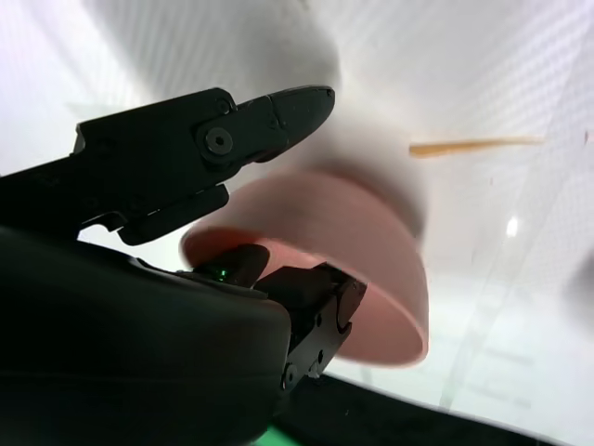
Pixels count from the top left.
How far apart are pixel (83, 190) and pixel (284, 429) in real space, point to point? Give it in cm. A rough figure will do. Just the number.
77
Between pixel (413, 130) and pixel (163, 245), how far is it? Give it in cm. A rough figure will do. Just the number.
23
Next, the distance between pixel (29, 187) and pixel (142, 325). Give it in cm. A rough figure will do. Just the number.
3
If I'm looking through this camera, how far away is pixel (29, 187)? Give it in cm. A rough figure will do. Just the number.
6
the depth at pixel (284, 429)? Give it in cm. A rough figure will do. Just the number.
72
Guess how far pixel (413, 130) is from the lens. Give it in cm. A rough figure will do. Just the number.
14
What depth does the camera see pixel (163, 245) at? Give it in cm. A rough figure will do. Just the number.
30
